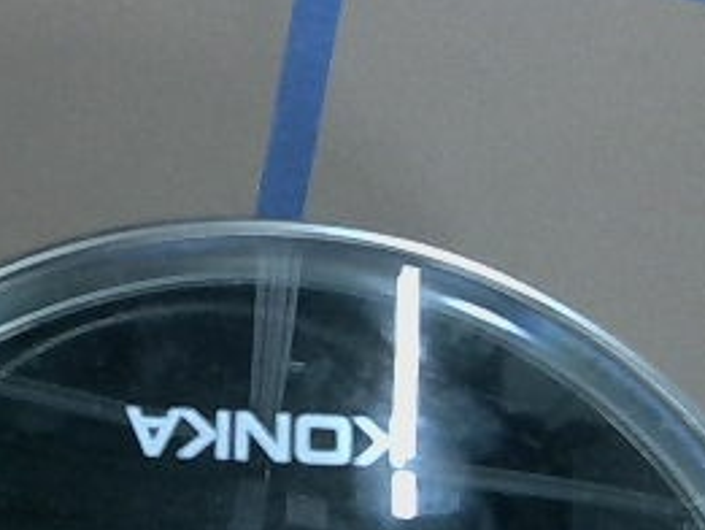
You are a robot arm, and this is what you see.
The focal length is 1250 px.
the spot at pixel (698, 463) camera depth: 22.4 cm
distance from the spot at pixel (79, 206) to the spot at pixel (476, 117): 8.5 cm
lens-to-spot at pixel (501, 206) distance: 27.0 cm
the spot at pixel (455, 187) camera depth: 26.9 cm
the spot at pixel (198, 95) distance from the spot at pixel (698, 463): 12.1 cm
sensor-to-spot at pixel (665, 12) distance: 27.7 cm
